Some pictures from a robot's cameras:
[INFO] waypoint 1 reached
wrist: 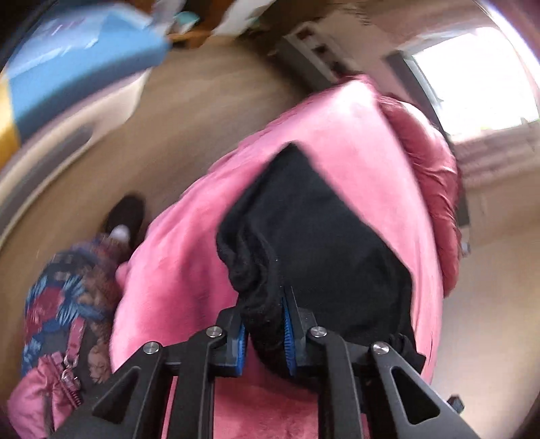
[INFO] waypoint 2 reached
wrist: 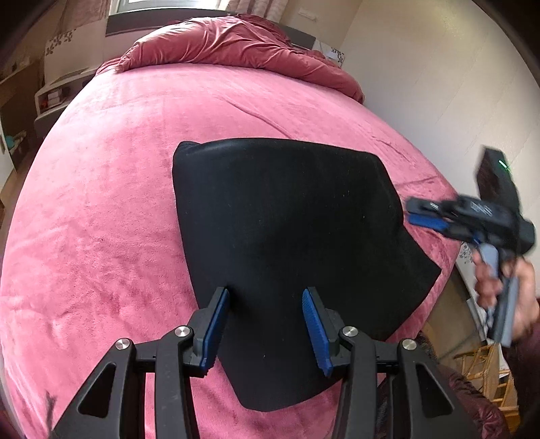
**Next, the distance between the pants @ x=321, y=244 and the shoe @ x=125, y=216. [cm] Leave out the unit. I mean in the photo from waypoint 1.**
51.9

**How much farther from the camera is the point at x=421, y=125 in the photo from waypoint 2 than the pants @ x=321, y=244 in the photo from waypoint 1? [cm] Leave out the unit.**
104.3

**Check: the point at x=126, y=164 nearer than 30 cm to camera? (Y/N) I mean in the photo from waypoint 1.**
N.

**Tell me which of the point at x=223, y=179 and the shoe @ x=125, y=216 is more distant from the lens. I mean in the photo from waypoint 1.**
shoe @ x=125, y=216

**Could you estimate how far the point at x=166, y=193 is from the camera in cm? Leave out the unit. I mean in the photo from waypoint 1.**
62.2

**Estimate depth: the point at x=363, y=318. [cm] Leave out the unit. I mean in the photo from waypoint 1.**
23.8

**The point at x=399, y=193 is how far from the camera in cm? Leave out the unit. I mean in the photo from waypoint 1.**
53.2

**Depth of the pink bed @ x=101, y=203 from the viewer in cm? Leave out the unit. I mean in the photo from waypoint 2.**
19.2

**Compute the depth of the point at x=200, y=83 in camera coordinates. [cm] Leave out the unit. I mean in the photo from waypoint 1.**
76.5

